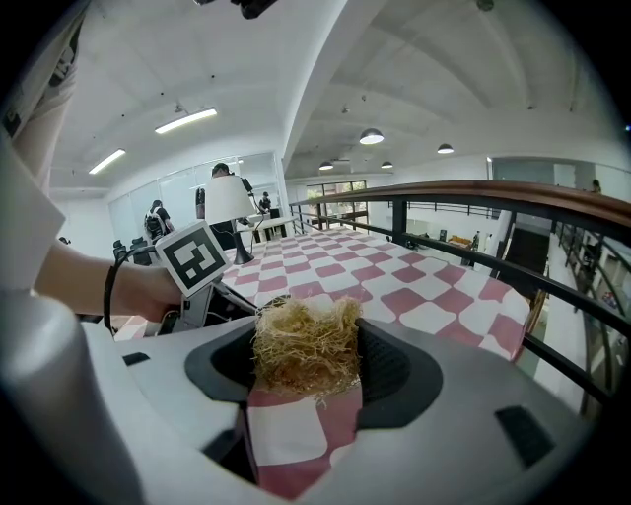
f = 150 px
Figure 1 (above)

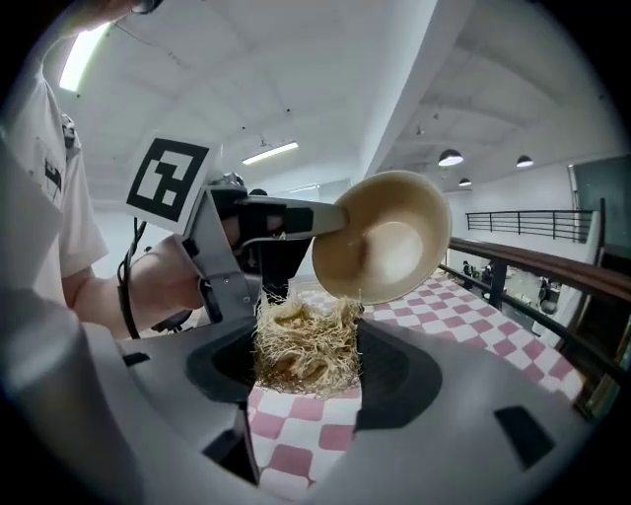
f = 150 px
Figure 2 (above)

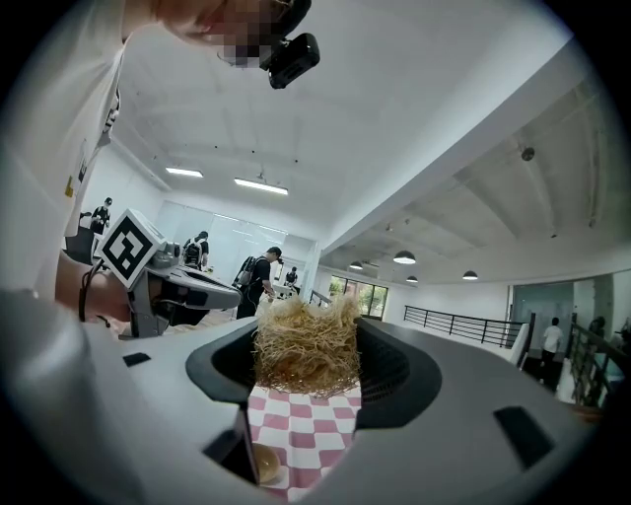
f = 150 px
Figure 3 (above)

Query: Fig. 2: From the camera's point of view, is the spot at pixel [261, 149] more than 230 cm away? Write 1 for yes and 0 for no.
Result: 1
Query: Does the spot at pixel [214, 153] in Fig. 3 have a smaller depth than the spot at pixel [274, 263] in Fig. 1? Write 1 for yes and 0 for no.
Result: 0
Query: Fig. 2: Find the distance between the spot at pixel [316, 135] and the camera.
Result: 319.7 cm
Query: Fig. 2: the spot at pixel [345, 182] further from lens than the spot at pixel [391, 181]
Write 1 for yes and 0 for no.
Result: 1
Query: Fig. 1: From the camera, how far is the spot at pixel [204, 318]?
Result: 14.5 cm
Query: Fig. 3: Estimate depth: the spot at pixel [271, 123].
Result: 225.9 cm
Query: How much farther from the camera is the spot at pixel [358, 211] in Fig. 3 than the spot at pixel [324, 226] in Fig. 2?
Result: 196.1 cm
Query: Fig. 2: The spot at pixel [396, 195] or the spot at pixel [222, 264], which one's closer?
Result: the spot at pixel [222, 264]
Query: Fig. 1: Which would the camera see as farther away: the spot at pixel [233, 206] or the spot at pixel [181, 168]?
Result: the spot at pixel [181, 168]
